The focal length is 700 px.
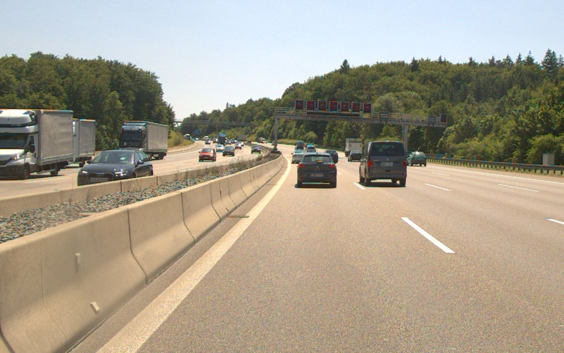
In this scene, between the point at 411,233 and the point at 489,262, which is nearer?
the point at 489,262

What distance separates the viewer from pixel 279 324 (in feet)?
20.8

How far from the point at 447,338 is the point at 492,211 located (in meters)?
13.1

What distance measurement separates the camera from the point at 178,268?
9.18 meters

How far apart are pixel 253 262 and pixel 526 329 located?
177 inches

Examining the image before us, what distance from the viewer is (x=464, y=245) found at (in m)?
11.4

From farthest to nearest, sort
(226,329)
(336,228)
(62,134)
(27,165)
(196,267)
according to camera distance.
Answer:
(62,134) > (27,165) > (336,228) > (196,267) > (226,329)

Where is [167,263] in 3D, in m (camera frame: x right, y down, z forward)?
(-1.47, 1.06, 9.24)

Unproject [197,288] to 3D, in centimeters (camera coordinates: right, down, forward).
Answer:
(-92, 118, 795)

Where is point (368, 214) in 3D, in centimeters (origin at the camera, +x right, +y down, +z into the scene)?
(211, 88, 1706)

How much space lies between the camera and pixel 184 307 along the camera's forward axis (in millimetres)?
6985

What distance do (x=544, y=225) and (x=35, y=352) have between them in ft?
40.1

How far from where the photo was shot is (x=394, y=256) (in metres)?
10.4

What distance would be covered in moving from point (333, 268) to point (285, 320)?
2942mm

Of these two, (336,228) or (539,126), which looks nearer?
(336,228)

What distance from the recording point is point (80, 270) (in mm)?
6285

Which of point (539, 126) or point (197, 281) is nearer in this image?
point (197, 281)

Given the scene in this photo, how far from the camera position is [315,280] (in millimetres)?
8374

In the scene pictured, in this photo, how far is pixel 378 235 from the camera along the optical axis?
41.9 ft

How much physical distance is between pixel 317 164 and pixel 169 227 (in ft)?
59.6

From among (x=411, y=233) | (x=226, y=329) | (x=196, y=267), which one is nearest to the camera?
(x=226, y=329)

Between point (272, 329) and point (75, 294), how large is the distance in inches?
65.1

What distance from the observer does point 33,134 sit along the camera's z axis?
117 ft
